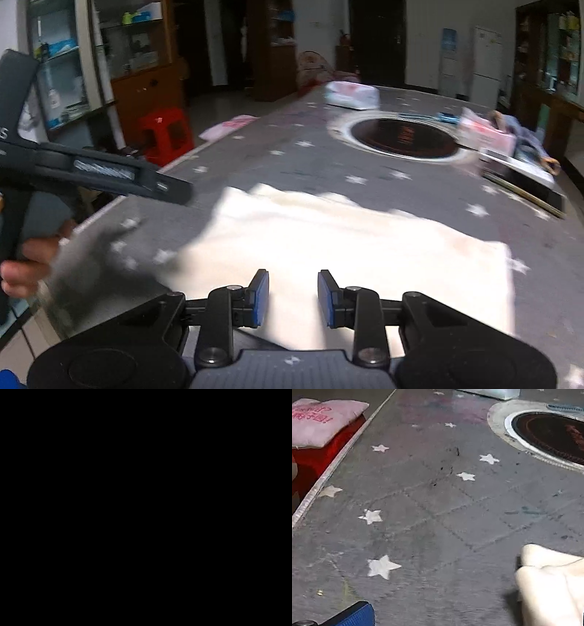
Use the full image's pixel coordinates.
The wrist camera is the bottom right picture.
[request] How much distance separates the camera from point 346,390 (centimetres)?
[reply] About 268.7 cm
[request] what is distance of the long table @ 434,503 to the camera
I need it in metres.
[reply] About 0.320 m
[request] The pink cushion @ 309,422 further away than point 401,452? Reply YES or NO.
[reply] YES
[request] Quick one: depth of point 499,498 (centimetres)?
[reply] About 33.7 cm
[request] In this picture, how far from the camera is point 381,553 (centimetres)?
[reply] About 26.1 cm
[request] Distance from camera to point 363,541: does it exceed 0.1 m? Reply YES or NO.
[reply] YES
